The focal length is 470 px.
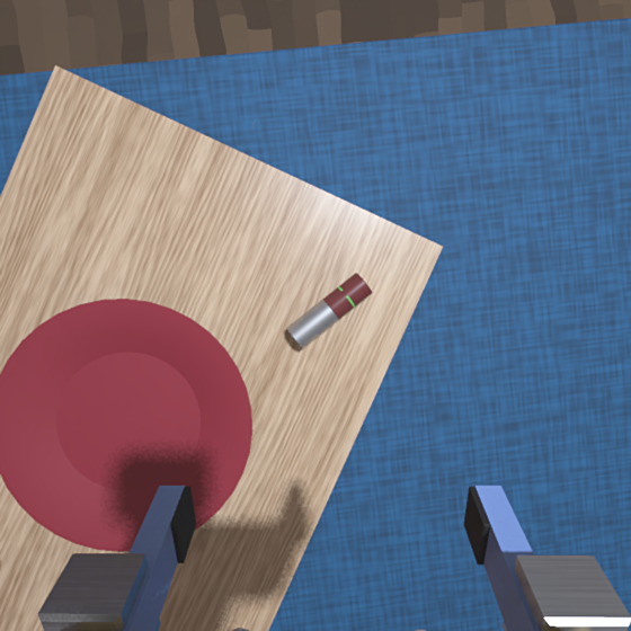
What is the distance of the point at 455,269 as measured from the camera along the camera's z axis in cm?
38.2

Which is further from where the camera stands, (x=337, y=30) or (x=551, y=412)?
(x=337, y=30)

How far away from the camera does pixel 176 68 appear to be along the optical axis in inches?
14.17

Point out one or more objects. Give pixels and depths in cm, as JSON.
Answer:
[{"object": "plate", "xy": [120, 419], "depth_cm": 36.9}, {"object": "battery", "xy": [329, 310], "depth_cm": 35.6}]

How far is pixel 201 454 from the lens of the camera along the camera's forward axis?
372mm

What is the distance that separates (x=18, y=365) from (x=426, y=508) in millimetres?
344

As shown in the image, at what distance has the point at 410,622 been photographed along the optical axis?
39.9 centimetres

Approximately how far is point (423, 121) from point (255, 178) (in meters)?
0.142

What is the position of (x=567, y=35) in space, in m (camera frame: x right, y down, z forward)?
(0.203, -0.226, 0.376)

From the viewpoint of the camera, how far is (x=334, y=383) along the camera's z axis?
381mm

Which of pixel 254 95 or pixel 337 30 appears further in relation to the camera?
pixel 337 30

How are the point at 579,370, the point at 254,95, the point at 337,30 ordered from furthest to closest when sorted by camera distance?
the point at 337,30 → the point at 579,370 → the point at 254,95

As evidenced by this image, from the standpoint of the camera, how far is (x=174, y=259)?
36.8 cm

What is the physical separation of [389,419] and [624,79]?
339mm

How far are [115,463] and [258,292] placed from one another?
0.178m

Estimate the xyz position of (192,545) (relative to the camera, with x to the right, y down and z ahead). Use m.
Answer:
(-0.101, 0.189, 0.383)

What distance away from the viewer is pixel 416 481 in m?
0.391

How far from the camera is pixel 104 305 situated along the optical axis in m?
0.350
